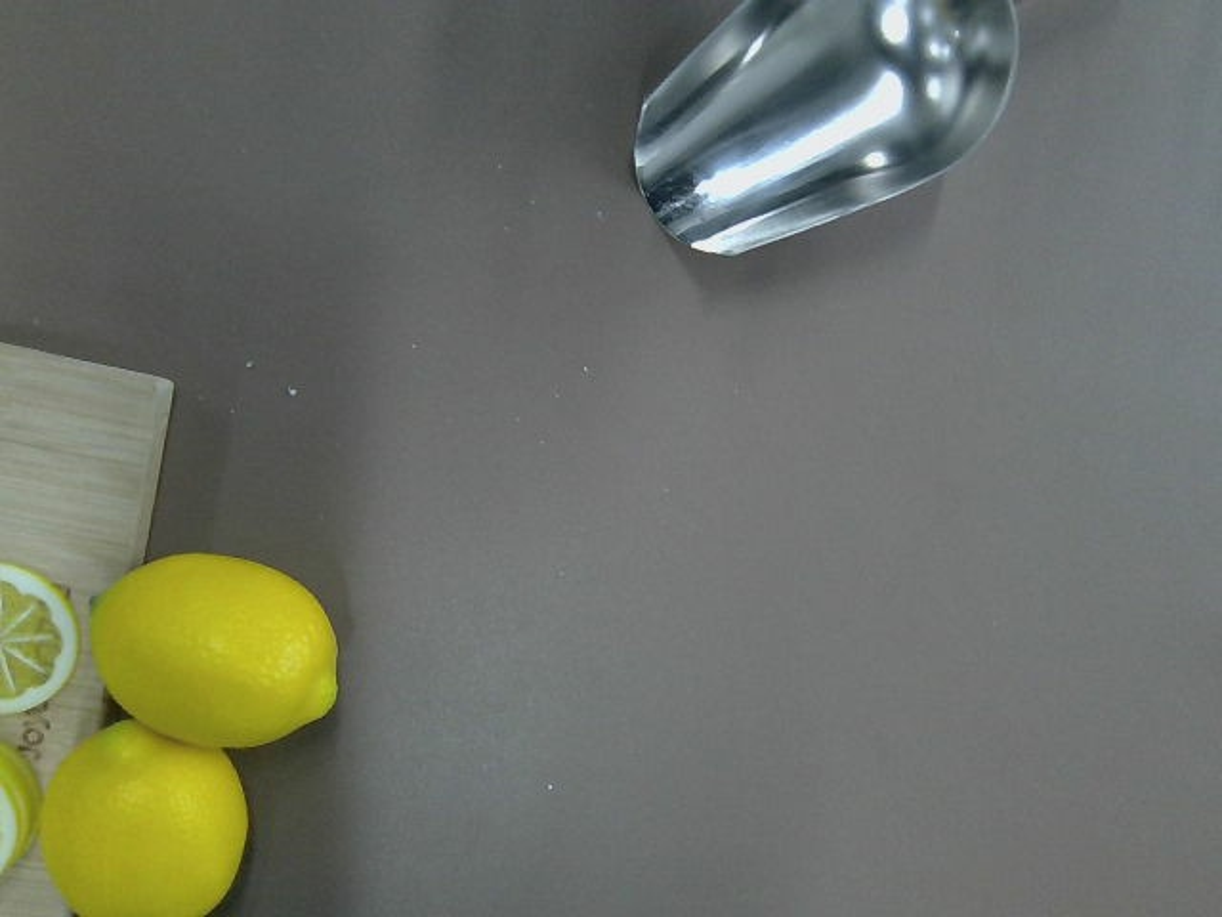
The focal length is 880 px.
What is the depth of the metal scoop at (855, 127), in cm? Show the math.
Actual size ~ 13.5 cm
Opposite edges: (638, 127), (991, 127)
Size in pixels = 991 - 638 = 353 px
Distance = focal length * actual size / size in pixels = 880 * 13.5 / 353 = 33.7 cm
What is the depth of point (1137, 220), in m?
0.39
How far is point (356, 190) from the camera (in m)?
0.35
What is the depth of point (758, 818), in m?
0.40
